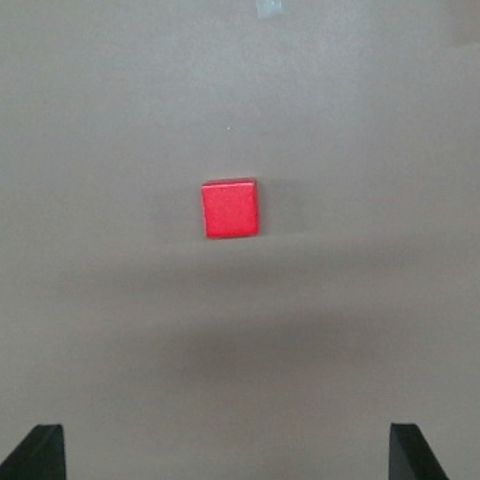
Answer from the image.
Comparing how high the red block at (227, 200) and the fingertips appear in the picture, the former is higher.
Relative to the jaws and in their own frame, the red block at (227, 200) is 2.2cm left, 5.8cm up and 34.4cm forward.
